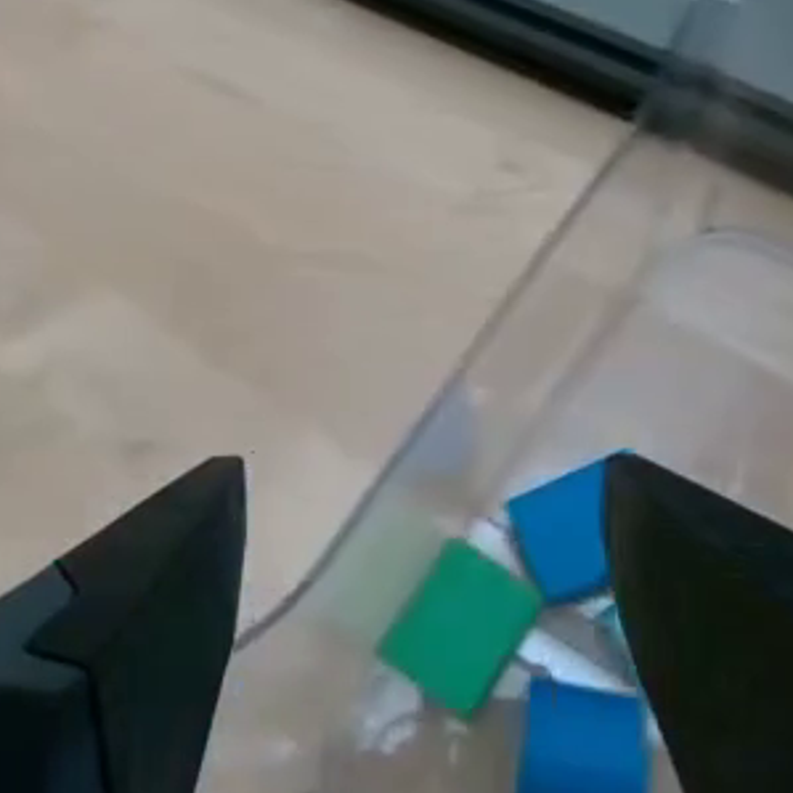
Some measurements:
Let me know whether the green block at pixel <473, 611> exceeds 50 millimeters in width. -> No.
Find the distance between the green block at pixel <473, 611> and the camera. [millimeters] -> 228 millimeters.
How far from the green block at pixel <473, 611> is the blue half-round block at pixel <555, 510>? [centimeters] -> 3.6 centimeters.
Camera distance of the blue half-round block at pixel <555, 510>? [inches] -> 9.3 inches.
